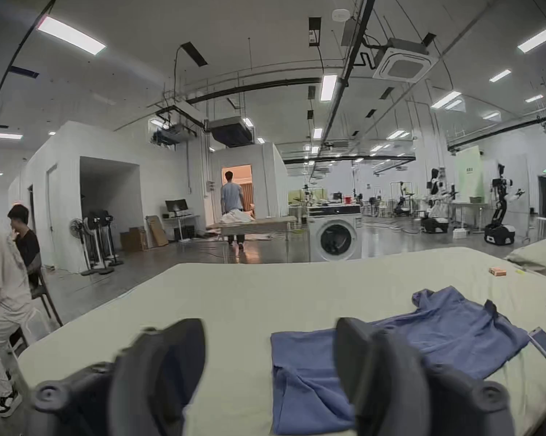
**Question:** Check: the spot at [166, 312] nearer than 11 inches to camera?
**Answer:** No

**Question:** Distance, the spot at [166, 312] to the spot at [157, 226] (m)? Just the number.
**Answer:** 5.41

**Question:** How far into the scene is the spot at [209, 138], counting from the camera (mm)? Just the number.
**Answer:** 7135

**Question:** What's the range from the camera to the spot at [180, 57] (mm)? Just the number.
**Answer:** 4341

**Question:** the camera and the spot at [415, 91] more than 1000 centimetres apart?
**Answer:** No

